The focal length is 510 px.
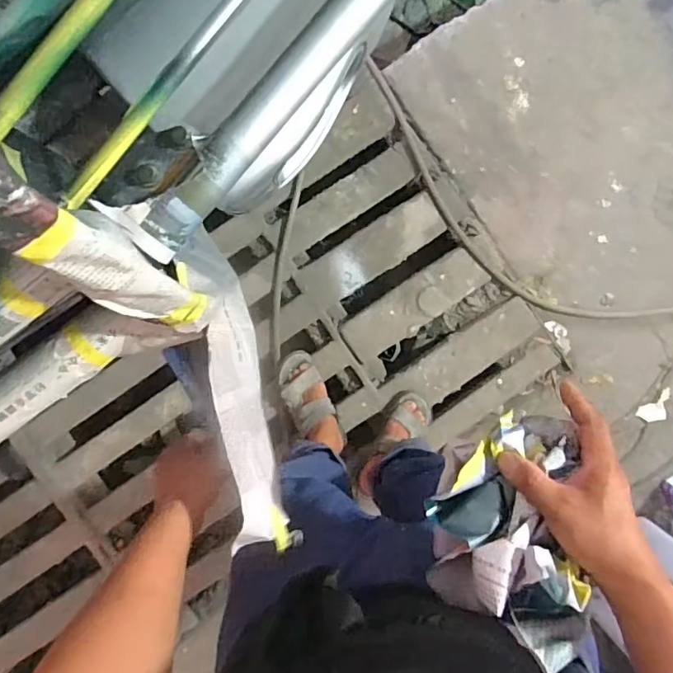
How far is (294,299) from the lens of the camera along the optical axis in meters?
1.249

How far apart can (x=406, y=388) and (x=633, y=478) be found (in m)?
0.742

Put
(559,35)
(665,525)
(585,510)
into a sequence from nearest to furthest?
(585,510) → (559,35) → (665,525)

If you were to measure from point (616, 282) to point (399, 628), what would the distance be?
4.002ft

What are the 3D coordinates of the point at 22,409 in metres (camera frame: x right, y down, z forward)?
(-0.300, 0.067, 0.496)

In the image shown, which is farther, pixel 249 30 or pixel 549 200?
pixel 549 200

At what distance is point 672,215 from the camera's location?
1311mm

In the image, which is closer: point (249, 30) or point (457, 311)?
point (249, 30)

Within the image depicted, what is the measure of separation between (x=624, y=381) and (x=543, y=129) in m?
0.698

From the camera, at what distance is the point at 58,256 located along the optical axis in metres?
0.287

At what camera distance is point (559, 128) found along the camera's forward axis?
124.3 centimetres

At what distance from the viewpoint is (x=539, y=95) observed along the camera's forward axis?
48.08 inches

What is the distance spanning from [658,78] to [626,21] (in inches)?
6.41

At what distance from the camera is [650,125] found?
1.269m

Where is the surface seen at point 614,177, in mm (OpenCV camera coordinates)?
(710, -411, 1282)

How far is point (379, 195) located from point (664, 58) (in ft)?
2.650

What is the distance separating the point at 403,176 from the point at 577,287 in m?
0.534

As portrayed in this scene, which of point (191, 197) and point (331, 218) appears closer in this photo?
point (191, 197)

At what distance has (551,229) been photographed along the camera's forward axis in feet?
4.188

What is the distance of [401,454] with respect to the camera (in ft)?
3.416

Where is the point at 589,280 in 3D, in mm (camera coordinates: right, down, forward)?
(654, -152, 1314)

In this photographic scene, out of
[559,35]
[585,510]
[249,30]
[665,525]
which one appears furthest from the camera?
[665,525]

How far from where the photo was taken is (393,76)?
119.7 cm
